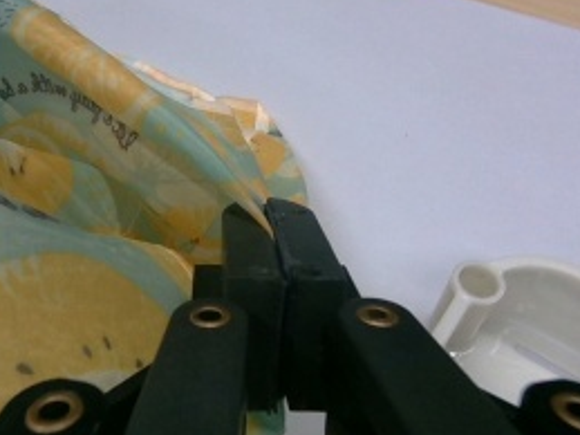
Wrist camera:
(1) What's the camera's distance to the spot at (59, 1)? Report lengths in inches. Leave out the unit.
Solution: 14.2
(2) From the camera, how far is the spot at (410, 209)? Report lengths in inches. Leave out the unit.
Solution: 9.5
(3) What's the distance between the spot at (453, 431) and the spot at (186, 357)? Report lengths in inches. Leave out the unit.
Solution: 1.2
(4) I want to know how far the spot at (453, 431) is from the camera. Report lengths in inches. Leave out the unit.
Solution: 2.1
